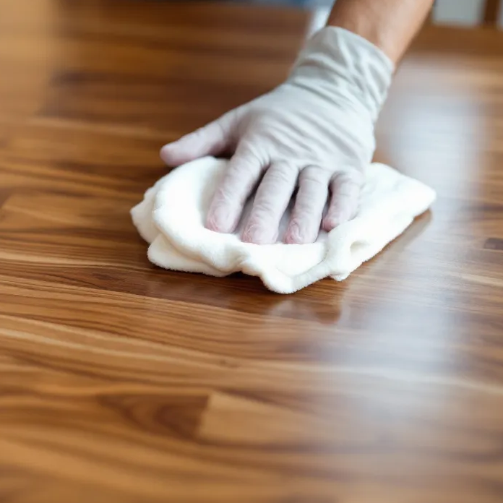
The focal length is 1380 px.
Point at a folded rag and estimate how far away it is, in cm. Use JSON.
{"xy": [271, 262], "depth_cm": 97.4}
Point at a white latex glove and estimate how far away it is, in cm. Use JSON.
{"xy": [297, 142], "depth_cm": 111.4}
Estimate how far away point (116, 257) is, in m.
1.017
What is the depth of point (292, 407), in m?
0.852
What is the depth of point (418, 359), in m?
0.895
